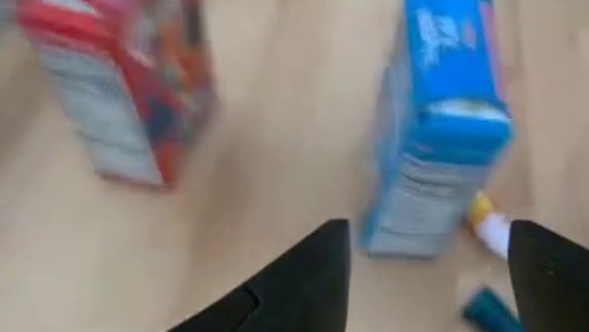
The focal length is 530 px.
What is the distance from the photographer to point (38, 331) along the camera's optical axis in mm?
266

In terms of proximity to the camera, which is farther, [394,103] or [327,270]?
[394,103]

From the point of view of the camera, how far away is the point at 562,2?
1.332 ft

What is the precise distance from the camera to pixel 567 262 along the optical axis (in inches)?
3.03

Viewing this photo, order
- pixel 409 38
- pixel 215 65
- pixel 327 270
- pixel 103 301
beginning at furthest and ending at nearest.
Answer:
1. pixel 215 65
2. pixel 103 301
3. pixel 409 38
4. pixel 327 270

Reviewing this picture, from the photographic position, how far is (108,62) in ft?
0.706

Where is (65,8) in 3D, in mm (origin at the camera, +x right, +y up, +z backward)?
(-82, 57, -206)

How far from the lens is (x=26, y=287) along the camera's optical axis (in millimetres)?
278

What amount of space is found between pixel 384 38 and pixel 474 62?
19.5 cm

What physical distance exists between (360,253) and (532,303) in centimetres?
20.0

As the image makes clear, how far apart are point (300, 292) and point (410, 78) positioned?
0.456ft

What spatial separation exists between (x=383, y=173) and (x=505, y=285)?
10.3 centimetres

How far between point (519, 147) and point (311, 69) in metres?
0.148

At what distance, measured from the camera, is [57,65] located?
0.223 m

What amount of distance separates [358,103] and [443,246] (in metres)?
0.121

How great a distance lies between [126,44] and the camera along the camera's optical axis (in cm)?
21.8

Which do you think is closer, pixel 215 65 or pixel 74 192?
pixel 74 192

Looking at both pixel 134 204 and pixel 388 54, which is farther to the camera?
pixel 388 54

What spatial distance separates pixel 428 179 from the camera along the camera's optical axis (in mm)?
208

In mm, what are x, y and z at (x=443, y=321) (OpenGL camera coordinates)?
(77, -80, -264)

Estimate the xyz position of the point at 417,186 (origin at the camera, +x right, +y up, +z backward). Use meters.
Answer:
(0.051, -0.008, -0.214)

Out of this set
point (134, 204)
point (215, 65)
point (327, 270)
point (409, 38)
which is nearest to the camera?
point (327, 270)

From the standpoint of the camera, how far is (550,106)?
1.130 ft
